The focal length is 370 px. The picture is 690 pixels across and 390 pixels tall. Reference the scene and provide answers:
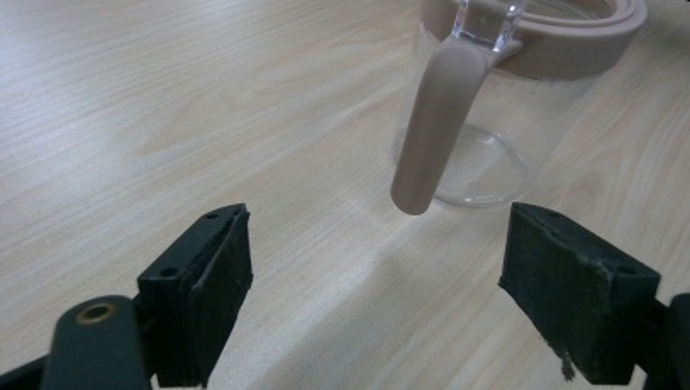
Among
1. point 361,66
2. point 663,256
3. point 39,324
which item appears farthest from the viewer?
point 361,66

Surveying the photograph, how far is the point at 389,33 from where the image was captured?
0.990 ft

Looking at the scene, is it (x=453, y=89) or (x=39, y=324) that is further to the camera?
(x=39, y=324)

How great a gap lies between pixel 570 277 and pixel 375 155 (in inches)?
5.64

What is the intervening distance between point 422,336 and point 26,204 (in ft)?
0.616

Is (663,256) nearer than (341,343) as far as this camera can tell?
No

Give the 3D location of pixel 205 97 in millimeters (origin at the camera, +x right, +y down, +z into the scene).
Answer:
(-87, -61, 231)

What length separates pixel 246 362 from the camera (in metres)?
0.134

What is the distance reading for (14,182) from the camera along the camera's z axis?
0.585ft

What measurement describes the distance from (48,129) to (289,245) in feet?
0.508

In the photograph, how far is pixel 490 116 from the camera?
14.4 centimetres

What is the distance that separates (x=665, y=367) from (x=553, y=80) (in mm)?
98

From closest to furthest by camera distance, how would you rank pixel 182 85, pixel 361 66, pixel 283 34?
pixel 182 85 < pixel 361 66 < pixel 283 34

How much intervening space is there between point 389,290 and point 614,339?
0.314 ft

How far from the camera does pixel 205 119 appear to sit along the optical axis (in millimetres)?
218

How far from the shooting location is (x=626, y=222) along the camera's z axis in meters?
0.189

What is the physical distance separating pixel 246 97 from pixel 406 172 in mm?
138

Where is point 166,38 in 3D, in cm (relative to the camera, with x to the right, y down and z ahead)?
(-13.2, -11.6, 27.4)

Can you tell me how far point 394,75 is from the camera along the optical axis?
262 mm

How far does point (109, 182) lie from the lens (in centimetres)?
18.3

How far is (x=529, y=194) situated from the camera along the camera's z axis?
0.646 ft

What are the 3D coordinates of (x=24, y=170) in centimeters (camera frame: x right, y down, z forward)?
(-16.0, -1.2, 18.4)

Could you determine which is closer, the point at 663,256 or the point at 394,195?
the point at 394,195
